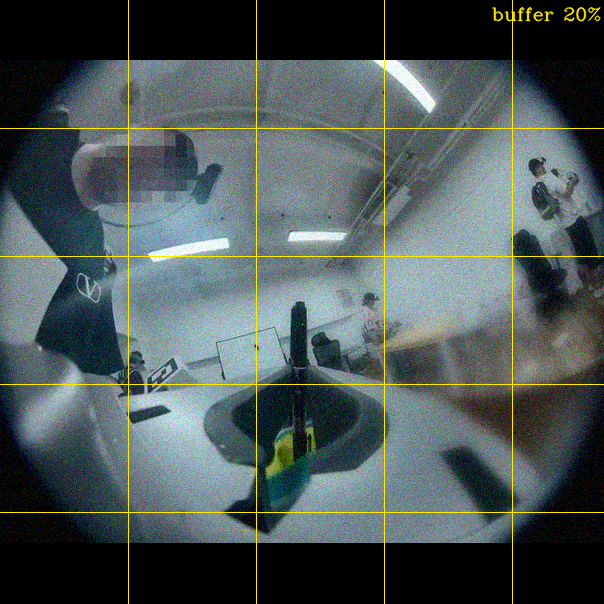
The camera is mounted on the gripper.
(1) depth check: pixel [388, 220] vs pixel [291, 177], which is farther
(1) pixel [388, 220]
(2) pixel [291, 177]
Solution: 1
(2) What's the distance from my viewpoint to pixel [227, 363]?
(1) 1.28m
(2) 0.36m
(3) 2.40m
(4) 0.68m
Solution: 3
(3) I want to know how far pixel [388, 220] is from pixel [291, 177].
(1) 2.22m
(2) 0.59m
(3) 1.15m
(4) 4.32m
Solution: 1
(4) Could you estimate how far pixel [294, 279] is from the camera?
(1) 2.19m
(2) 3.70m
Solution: 2
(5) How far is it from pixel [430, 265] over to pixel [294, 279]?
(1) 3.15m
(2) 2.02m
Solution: 1
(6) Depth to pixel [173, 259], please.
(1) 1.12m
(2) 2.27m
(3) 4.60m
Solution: 2
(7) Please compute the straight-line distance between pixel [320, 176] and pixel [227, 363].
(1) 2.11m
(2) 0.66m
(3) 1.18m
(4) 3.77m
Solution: 4
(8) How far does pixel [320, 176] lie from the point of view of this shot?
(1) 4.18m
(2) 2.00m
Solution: 2
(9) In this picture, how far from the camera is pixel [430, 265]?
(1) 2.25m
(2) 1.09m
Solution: 1
